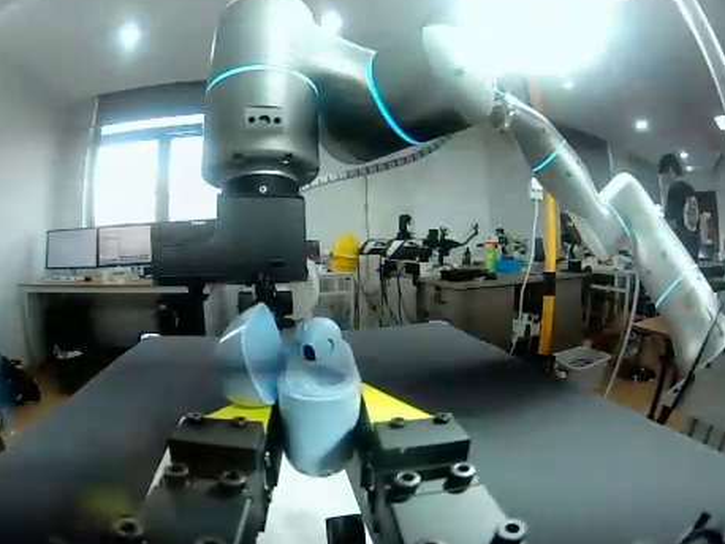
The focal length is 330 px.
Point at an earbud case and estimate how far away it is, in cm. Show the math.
Location: (317, 394)
Endpoints: (277, 396), (360, 396)
Apparent span = 360 - 277 = 83 px
Real span ≈ 2.5 cm
Distance from the camera = focal length * real span / apparent span = 330 * 2.5 / 83 = 9.9 cm
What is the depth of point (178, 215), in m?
2.790
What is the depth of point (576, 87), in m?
2.243
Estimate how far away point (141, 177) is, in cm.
271.0
